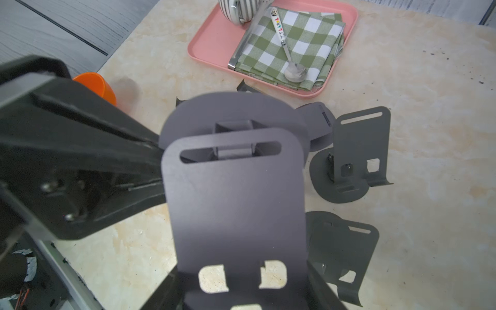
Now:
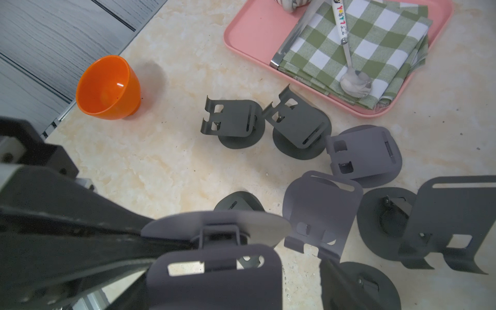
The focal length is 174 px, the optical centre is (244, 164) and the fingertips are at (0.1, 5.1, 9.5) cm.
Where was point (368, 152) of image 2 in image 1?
[310, 122]
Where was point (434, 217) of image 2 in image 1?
[350, 148]
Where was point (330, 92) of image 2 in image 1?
[278, 82]
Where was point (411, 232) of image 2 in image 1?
[339, 165]
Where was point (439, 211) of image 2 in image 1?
[351, 143]
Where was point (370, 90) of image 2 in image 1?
[306, 76]
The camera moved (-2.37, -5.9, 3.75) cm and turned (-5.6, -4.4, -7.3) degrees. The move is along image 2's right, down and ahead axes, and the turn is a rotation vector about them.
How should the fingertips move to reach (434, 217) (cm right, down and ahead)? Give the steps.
Same point in image 1: (350, 148)
Lens distortion: small
With the camera's turn undone = (350, 148) rotated by (5.6, 4.4, 7.3) degrees = (373, 145)
Disparity in y = 145 - 217 = -72 px
Pixels from centre = 145 - 164 = -19 px
Depth = (focal length * move down - pixels from centre * move ahead) / disparity = (174 * (-5.9) - (-19) * 3.75) / (-72) = (-1026.6 - (-71.25)) / (-72) = -955.35 / (-72) = 13.3 cm
Right of the camera: about 14.6 cm
Down from the camera: about 3.7 cm
From the fingertips = (right, down, depth) - fingertips = (14.6, 3.7, 13.3) - (0.1, 5.1, 9.5) = (14.5, -1.4, 3.8) cm
Would closing now pinch that exact spot? no
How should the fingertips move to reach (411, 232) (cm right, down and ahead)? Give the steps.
Same point in image 1: (339, 165)
Lens distortion: small
With the camera's turn undone = (339, 165) rotated by (5.6, 4.4, 7.3) degrees = (357, 161)
Disparity in y = 161 - 232 = -71 px
Pixels from centre = 161 - 164 = -3 px
Depth = (focal length * move down - pixels from centre * move ahead) / disparity = (174 * (-5.9) - (-3) * 3.75) / (-71) = (-1026.6 - (-11.25)) / (-71) = -1015.35 / (-71) = 14.3 cm
Right of the camera: about 13.8 cm
Down from the camera: about 5.3 cm
From the fingertips = (right, down, depth) - fingertips = (13.8, 5.3, 14.3) - (0.1, 5.1, 9.5) = (13.7, 0.2, 4.8) cm
Would closing now pinch that exact spot? no
